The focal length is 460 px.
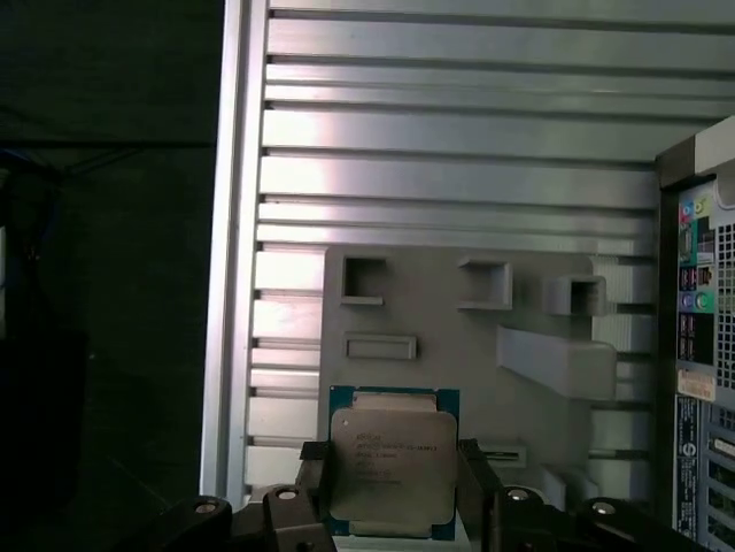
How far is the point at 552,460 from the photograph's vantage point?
0.362 meters

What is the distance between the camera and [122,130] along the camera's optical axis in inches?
49.28

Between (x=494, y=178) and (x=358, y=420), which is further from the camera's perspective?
(x=494, y=178)

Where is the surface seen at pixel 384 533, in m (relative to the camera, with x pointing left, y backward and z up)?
(-0.006, -0.154, -0.085)

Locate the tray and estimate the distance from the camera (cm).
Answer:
(459, 345), 36.6 cm

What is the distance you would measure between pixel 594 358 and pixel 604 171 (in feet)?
0.712

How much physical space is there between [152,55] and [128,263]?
0.587m

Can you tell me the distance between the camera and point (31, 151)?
44.61 inches

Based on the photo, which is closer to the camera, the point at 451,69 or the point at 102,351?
the point at 451,69

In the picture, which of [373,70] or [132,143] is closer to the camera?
[373,70]

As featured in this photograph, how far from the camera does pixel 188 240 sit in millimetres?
1236

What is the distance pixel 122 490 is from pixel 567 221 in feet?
4.273

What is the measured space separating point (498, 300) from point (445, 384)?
8.1 cm

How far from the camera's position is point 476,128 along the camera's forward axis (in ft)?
1.251

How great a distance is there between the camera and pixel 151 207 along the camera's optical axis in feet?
4.069

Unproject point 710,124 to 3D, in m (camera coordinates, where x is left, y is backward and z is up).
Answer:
(-0.290, -0.379, 0.131)

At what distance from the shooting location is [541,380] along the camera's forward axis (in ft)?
0.911

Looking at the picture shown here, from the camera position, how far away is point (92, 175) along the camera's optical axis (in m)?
1.240
